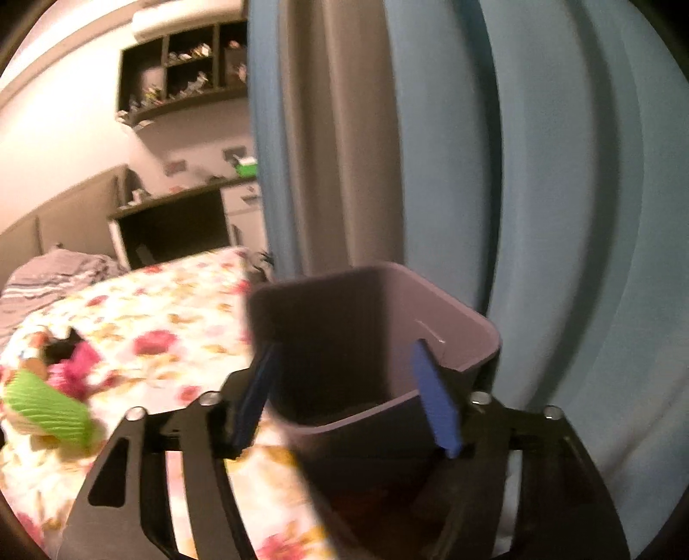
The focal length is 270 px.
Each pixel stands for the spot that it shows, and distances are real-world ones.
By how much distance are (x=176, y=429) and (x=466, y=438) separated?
0.279 ft

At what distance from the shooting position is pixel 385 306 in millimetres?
421

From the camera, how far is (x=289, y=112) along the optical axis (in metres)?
0.404

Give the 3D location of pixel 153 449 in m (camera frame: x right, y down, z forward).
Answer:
(-0.056, 0.050, 0.052)

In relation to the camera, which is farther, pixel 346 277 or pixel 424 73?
pixel 346 277

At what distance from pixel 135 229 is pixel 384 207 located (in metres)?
1.649

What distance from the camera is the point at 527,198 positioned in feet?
0.531

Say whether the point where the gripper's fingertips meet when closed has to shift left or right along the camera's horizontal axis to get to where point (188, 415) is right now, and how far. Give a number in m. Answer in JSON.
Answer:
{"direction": "left", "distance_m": 0.047}

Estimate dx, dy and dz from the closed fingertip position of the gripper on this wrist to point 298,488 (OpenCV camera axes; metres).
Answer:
(-0.034, 0.113, 0.019)

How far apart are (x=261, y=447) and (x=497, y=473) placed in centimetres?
19.5

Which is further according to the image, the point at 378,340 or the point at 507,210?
the point at 378,340

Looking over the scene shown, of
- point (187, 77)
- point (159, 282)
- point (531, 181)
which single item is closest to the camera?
point (531, 181)

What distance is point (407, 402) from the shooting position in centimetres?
17.7

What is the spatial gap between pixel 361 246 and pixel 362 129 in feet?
0.604

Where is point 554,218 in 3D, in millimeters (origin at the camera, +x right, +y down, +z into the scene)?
(152, -46, 143)

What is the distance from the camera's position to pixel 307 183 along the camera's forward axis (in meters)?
0.457

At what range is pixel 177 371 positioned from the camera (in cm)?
25.9

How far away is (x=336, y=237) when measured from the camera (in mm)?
491

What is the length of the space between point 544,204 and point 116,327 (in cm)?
59.8

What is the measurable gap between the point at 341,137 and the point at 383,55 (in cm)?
14.7

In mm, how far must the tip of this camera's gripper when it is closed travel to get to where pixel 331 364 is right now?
313

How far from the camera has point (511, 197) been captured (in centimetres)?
18.2

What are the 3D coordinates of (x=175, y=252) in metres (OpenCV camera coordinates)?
(-1.091, -0.191, 1.480)

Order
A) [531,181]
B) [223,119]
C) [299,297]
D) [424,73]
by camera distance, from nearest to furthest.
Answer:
1. [531,181]
2. [424,73]
3. [299,297]
4. [223,119]

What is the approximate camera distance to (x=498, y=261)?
0.227 meters

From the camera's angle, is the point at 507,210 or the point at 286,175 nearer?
the point at 507,210

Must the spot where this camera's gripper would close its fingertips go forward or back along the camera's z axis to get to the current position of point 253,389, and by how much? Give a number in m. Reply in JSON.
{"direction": "back", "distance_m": 0.049}
